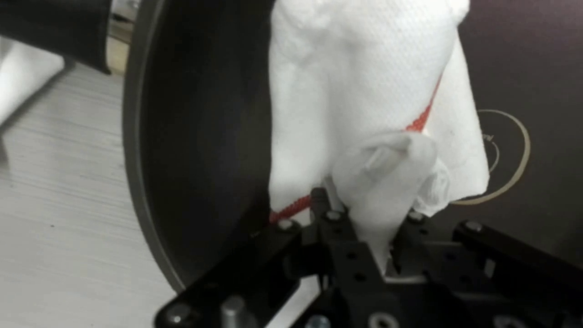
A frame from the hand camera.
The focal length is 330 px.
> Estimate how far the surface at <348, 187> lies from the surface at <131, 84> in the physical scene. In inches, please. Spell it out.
four inches
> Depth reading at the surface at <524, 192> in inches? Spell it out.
seven inches
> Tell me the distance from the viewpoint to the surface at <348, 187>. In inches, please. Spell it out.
six inches
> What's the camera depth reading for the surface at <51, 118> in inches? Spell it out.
seven inches
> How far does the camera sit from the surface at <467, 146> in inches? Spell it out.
six inches
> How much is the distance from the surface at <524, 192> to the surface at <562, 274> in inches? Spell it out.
four inches
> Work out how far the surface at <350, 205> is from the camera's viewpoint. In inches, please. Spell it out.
five inches
